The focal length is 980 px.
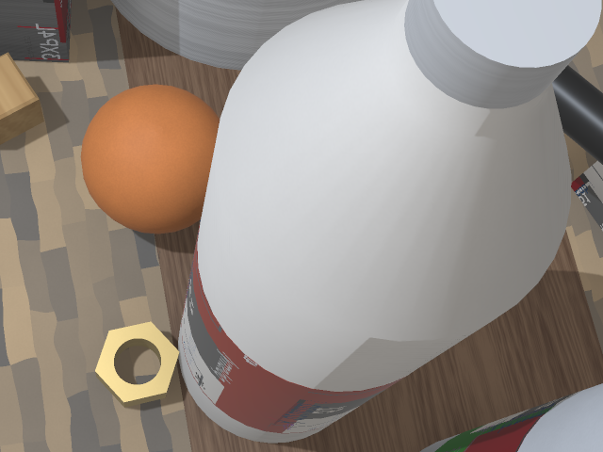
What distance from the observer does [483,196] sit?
0.194 m

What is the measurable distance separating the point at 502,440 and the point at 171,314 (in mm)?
184

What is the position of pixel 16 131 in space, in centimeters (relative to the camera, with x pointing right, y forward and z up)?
(-13.4, 46.1, 4.5)

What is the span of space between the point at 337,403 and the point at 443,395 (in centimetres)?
15.1

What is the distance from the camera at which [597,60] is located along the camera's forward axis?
0.532 m

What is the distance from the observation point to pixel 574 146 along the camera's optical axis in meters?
0.513

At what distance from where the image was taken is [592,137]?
0.387 metres

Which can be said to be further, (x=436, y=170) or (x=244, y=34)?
(x=244, y=34)

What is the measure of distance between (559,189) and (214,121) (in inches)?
9.08

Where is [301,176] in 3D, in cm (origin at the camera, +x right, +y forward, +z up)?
(0.0, 20.5, 1.0)

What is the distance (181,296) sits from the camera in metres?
0.455

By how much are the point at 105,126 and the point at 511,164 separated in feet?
0.838

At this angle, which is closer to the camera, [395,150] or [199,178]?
[395,150]

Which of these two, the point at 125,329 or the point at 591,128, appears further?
the point at 125,329

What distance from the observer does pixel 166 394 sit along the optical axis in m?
0.430

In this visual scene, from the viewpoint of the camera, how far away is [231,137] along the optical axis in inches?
8.87

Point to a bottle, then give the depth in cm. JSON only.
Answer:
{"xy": [374, 202], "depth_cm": 19.7}

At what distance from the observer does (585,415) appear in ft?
0.861

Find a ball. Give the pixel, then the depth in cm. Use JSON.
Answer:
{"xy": [151, 157], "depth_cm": 40.5}
